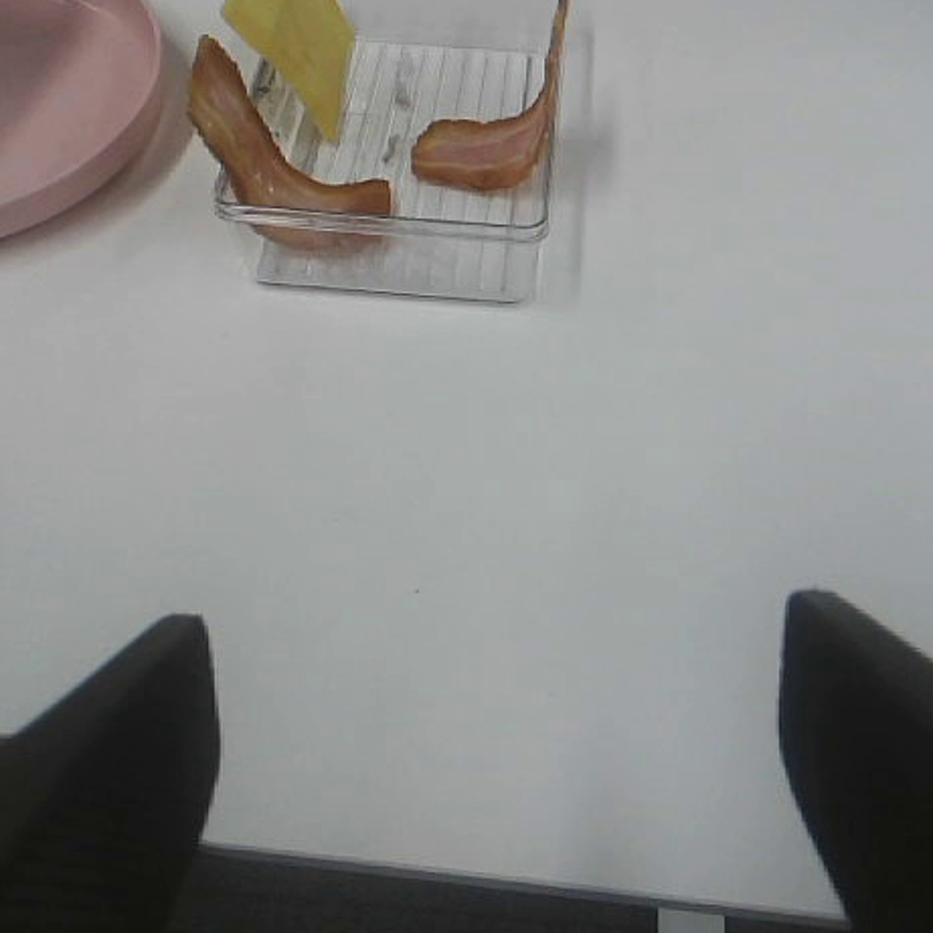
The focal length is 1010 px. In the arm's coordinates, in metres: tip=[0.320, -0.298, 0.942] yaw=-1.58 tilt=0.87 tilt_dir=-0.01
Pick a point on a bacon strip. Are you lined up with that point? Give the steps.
Bacon strip: pixel (472, 154)
Going straight down, the gripper lands at: (461, 853)
Gap right in the image ≈ 0.002 m
Gap up in the image ≈ 0.292 m
Image right, in the arm's axes = (cos(yaw), sin(yaw)) = (cos(-1.58), sin(-1.58)) = (-0.009, -1.000)
Image up, in the arm's axes = (-sin(yaw), cos(yaw)) = (1.000, -0.009)
Move = gap right × image right + gap up × image up = 0.002 × (-0.009, -1.000) + 0.292 × (1.000, -0.009) = (0.292, -0.005) m
New position = tip + move = (0.320, -0.298) + (0.292, -0.005) = (0.612, -0.303) m
Distance to move = √(0.292² + (-0.005)²) = 0.292 m
Lined up (within 0.02 m)? 0.292 ≥ 0.02, so no
